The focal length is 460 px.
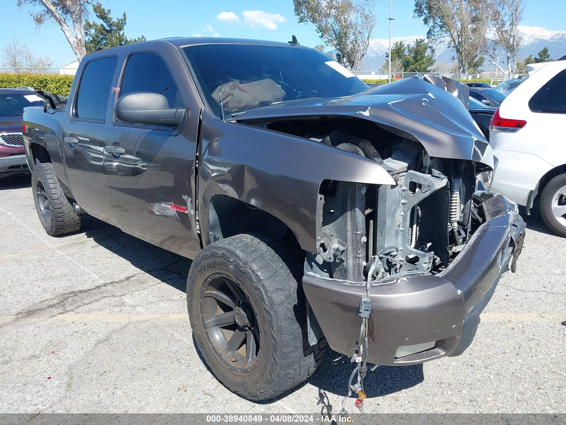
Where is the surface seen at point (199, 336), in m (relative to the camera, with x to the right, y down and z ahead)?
(-0.49, 0.72, 2.64)

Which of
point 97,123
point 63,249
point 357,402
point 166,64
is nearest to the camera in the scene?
point 357,402

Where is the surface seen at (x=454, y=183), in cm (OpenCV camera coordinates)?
(92, -16, 244)

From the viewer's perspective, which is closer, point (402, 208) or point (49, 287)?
point (402, 208)

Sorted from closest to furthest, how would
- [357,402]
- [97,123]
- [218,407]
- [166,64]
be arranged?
[357,402] → [218,407] → [166,64] → [97,123]

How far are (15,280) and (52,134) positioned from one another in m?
1.47

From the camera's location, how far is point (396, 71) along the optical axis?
5216 cm

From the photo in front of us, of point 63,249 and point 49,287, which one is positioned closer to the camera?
point 49,287

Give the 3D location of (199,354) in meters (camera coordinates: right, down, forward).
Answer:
(-0.54, 0.92, 2.97)

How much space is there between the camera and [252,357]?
2.40m

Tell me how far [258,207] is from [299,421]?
3.70 feet

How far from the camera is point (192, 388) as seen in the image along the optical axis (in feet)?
8.63

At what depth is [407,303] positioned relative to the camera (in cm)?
185

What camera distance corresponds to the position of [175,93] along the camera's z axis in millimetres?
2971

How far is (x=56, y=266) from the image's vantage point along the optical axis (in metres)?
4.60

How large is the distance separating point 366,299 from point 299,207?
50 cm

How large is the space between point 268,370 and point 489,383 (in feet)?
4.26

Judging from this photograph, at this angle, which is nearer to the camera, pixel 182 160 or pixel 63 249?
pixel 182 160

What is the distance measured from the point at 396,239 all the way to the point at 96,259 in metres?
3.63

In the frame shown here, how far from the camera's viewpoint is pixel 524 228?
9.66 ft

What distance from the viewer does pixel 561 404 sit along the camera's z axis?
7.77 ft

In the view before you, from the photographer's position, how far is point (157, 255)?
4777 millimetres

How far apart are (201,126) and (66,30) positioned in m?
28.8
